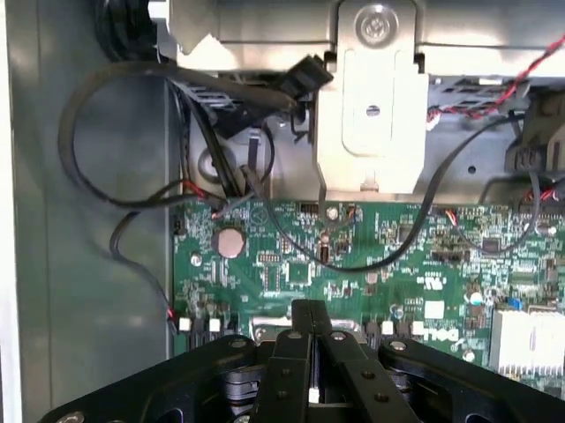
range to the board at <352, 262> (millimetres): 245
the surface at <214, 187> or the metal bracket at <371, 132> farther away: surface at <214, 187>
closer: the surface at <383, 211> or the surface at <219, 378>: surface at <219, 378>
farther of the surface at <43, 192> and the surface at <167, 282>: surface at <167, 282>
